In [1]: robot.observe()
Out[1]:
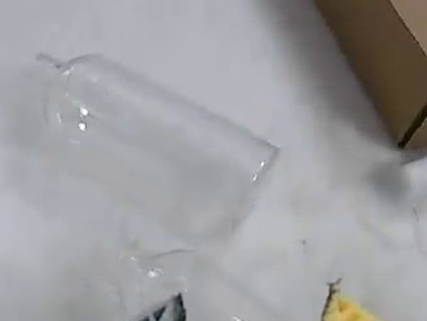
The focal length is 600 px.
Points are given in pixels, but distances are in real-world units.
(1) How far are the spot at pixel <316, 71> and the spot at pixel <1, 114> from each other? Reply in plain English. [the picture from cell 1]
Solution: Best guess: 15.0 cm.
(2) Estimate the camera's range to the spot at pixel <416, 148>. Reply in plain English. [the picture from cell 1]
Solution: 28.4 cm.
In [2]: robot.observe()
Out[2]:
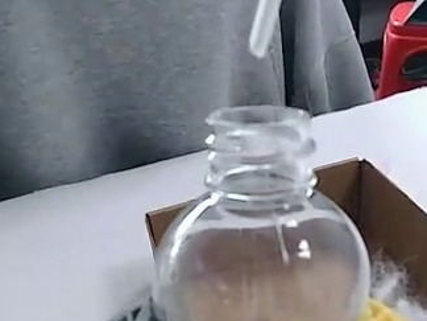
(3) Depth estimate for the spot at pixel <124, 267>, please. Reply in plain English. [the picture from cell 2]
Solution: The depth is 40.4 cm.
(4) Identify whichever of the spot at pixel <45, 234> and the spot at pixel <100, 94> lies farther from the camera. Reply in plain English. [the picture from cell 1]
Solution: Looks like the spot at pixel <100, 94>.
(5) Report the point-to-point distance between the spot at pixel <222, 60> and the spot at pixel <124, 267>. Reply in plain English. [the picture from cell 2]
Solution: I get 22.4 cm.
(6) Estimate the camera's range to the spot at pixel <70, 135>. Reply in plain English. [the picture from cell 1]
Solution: The spot at pixel <70, 135> sits about 25.6 cm away.
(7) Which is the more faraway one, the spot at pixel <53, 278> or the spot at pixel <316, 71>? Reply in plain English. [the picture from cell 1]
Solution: The spot at pixel <316, 71> is further away.
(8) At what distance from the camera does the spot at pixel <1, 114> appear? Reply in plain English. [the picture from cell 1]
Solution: Somewhere near 25.8 cm.
